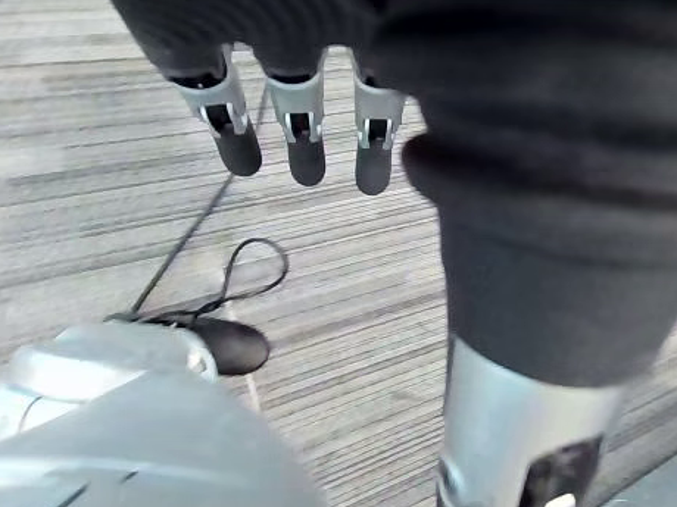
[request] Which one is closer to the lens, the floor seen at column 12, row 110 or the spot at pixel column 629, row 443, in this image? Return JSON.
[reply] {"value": "floor seen at column 12, row 110"}
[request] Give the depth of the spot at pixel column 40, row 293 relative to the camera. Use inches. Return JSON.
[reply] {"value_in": 20.7}
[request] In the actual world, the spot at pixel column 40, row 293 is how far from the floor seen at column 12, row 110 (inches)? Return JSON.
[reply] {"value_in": 9.2}
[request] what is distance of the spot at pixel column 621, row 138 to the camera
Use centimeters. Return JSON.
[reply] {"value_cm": 4.9}
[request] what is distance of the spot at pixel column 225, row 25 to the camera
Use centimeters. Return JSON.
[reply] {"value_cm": 7.2}
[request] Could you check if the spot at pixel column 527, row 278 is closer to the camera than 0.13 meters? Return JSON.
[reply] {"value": true}
